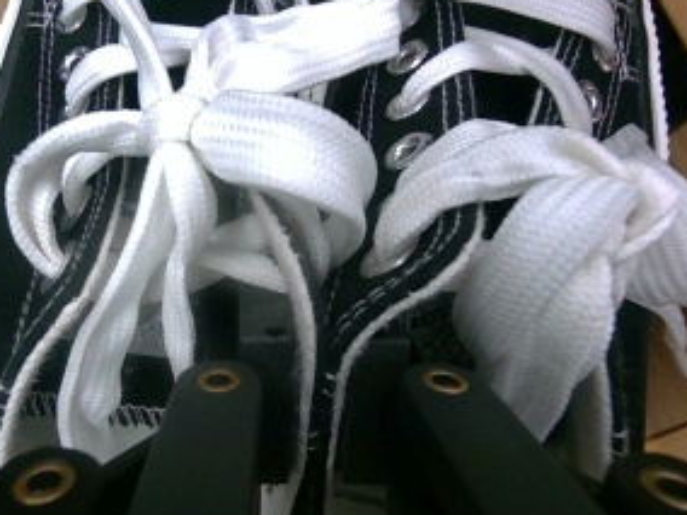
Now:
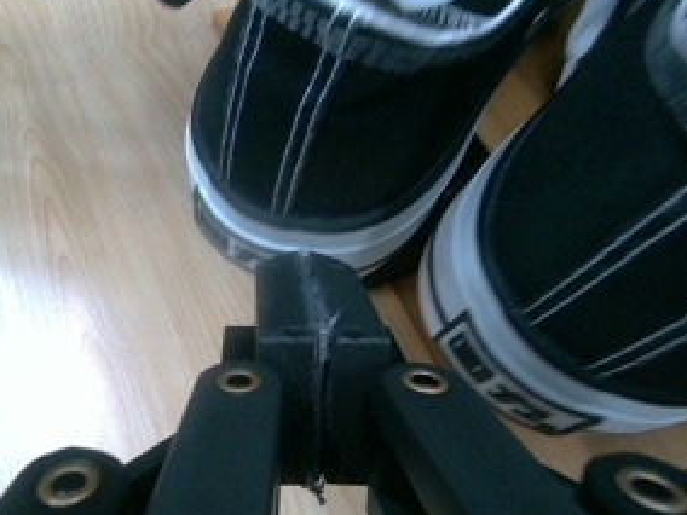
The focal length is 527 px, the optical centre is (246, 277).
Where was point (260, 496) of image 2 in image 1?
on the gripper
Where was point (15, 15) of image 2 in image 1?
out of view
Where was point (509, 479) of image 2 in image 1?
on the gripper
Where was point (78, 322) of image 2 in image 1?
hidden
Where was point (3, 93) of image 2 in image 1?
out of view
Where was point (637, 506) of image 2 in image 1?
on the gripper
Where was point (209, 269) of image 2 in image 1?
hidden
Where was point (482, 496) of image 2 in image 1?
on the gripper
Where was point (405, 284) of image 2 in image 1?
hidden
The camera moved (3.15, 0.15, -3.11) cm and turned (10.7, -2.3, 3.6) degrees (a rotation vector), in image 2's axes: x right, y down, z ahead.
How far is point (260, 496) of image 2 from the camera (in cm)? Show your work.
Same point in image 1: it moves with the camera, so can't triangulate
Depth by eye: about 5.5 cm
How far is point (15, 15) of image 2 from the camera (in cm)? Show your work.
Same point in image 1: out of view, so can't triangulate
Depth by eye: about 45.4 cm
